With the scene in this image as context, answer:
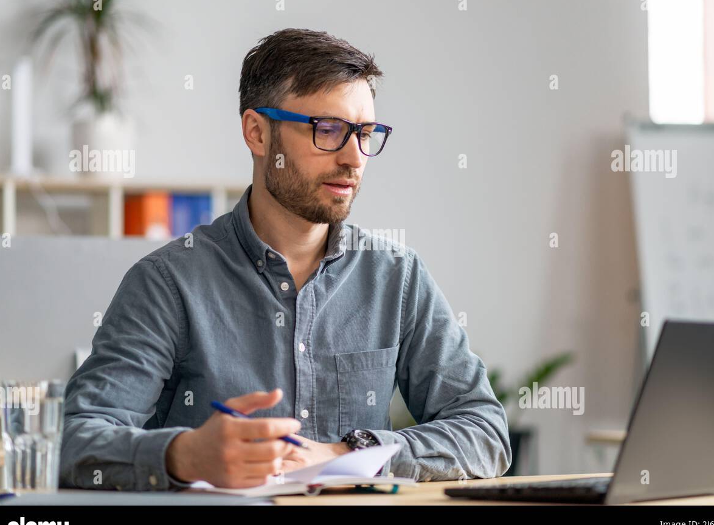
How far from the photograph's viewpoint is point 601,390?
13.1 ft

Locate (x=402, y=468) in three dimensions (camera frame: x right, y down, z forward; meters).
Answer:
(0.07, 0.30, 1.27)

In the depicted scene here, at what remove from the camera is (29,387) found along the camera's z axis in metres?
1.03

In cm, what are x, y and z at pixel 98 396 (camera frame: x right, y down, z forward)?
(-38, 20, 131)

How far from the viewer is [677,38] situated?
13.6ft

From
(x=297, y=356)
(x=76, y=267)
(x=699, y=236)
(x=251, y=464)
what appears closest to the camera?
(x=251, y=464)

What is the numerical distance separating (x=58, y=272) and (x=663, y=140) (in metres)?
2.65

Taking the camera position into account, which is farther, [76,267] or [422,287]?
[76,267]

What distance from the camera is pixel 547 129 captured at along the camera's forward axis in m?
4.02

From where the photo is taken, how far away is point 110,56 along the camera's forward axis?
11.8 feet

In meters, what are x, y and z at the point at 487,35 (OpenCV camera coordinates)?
(0.59, -1.02, 4.00)

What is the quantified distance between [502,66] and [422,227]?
0.82 metres

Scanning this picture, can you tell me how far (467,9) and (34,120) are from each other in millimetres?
1915

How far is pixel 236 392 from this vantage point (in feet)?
4.91

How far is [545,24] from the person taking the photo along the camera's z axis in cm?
403

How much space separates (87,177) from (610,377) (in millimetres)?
2413

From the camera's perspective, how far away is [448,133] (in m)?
3.94

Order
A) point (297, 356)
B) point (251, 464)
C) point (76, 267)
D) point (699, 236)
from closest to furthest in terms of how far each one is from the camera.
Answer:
1. point (251, 464)
2. point (297, 356)
3. point (76, 267)
4. point (699, 236)

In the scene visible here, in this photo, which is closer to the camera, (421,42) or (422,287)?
(422,287)

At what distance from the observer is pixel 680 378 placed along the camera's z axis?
908mm

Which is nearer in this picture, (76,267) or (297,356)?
(297,356)

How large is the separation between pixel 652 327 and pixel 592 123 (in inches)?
39.0

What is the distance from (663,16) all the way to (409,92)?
1.28 meters
